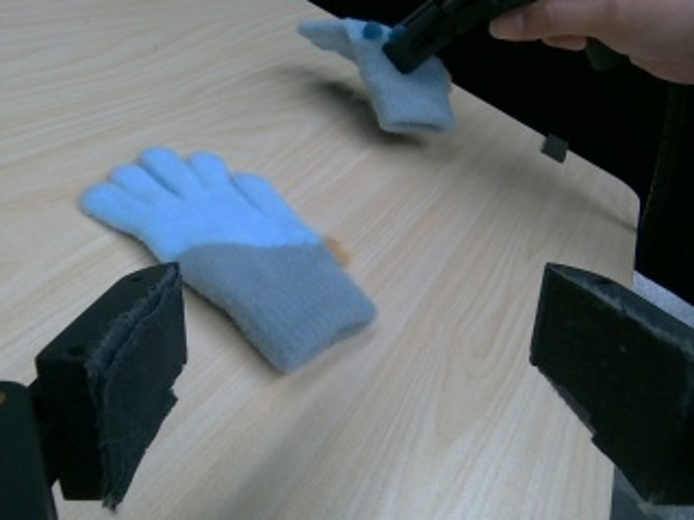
> depth of pixel 187,245
Report lengths in inches.
around 7.4 in
> Which of these is closer to the viewer: pixel 29,193 or pixel 122,321?
pixel 122,321
> How far does the camera sit from pixel 157,141 (inches)?
around 9.8 in
> What's the 3D distance pixel 267,336 to pixel 150,230 (inches)?
around 2.7 in
